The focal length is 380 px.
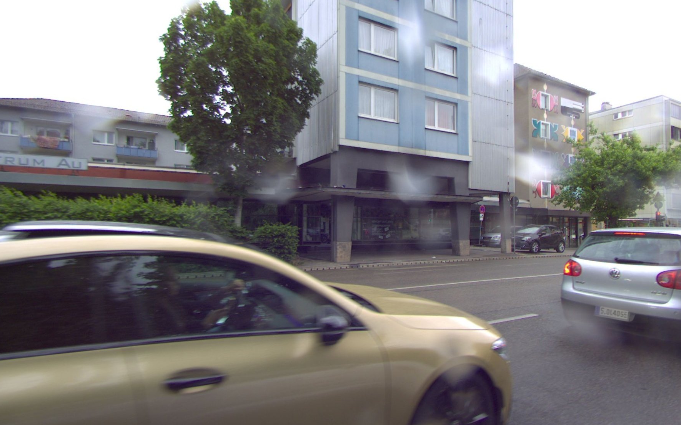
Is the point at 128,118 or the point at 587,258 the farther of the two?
the point at 128,118

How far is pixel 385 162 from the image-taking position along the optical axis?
16.9 meters

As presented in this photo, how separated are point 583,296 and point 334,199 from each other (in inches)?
455

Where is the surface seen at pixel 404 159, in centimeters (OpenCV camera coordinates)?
(296, -237, 1745)

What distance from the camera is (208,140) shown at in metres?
13.0

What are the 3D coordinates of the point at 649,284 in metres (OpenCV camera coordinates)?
(3.56, 0.80, 4.26)

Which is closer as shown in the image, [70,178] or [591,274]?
[591,274]

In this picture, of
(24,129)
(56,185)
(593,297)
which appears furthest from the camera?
(24,129)

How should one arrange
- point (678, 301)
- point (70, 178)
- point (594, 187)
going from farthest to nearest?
point (594, 187) > point (70, 178) > point (678, 301)

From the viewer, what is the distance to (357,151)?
1622 cm

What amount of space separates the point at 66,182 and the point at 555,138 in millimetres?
39747

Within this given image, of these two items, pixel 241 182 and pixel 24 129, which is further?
pixel 24 129

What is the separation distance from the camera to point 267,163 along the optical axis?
14.0 m

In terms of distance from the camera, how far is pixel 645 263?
434cm

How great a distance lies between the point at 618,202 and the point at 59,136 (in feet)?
165

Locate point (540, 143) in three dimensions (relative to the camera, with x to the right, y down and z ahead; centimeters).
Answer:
(1939, -649, 3624)

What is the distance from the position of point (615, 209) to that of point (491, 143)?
14.3 metres

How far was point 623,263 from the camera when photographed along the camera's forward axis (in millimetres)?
4486

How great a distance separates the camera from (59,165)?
1297 centimetres

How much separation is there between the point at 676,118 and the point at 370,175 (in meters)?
56.0

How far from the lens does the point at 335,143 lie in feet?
51.5

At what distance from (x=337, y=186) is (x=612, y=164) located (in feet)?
72.8

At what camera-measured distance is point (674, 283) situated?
3919mm
